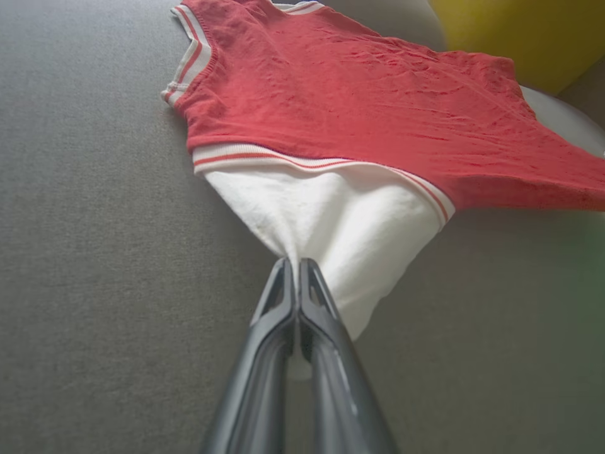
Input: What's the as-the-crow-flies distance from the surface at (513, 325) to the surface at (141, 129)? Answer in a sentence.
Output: The actual distance between the surface at (513, 325) and the surface at (141, 129) is close to 28.2 centimetres.
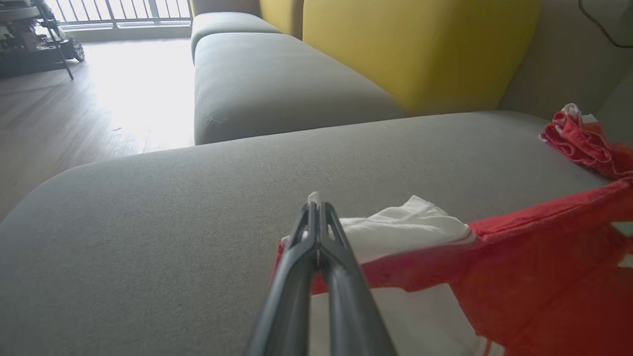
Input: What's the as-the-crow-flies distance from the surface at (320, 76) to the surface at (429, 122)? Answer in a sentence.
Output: The actual distance between the surface at (320, 76) and the surface at (429, 122) is close to 39.1 centimetres.
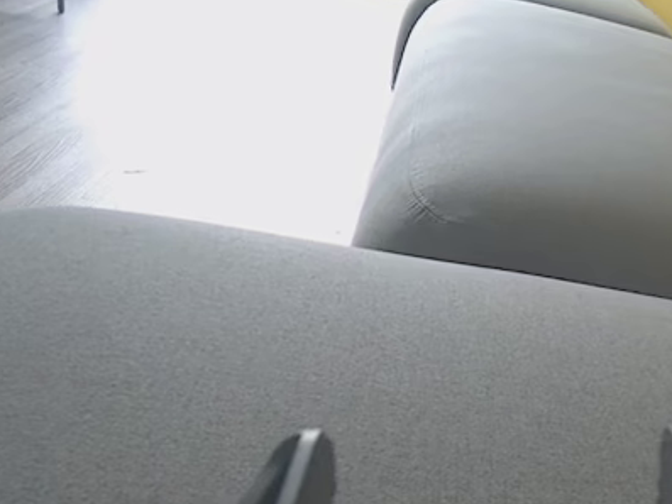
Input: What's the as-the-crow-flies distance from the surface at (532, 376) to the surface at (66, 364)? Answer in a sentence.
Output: The actual distance between the surface at (532, 376) and the surface at (66, 364) is close to 18.6 centimetres.
